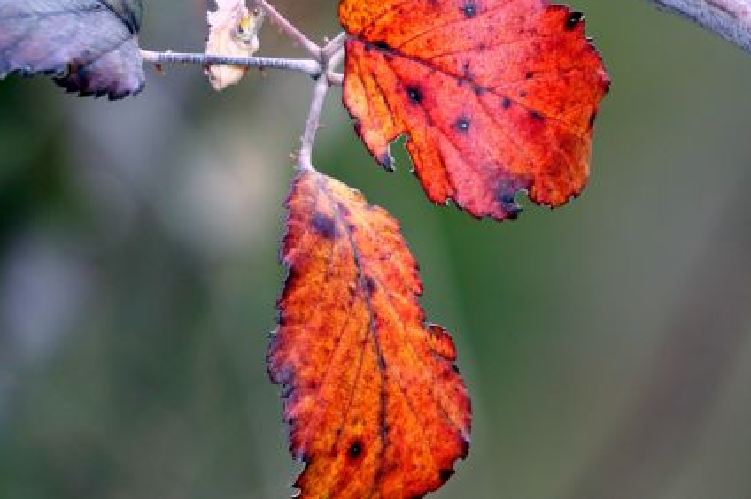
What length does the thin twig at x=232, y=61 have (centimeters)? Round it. ~3 cm
